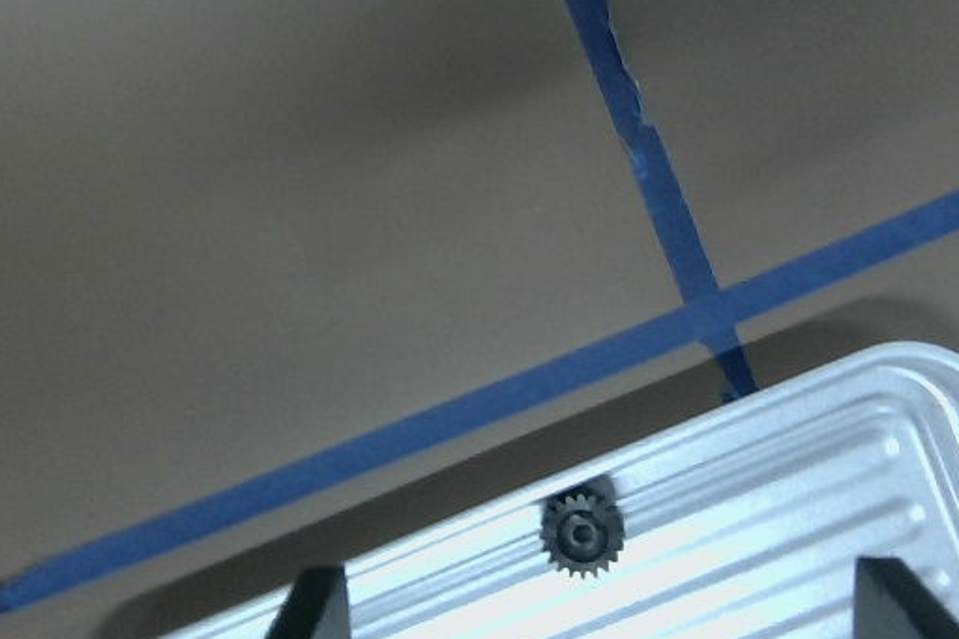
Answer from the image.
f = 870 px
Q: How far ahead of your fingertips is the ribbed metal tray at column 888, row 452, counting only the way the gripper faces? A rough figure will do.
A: 3 in
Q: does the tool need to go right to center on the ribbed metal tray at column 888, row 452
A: Yes
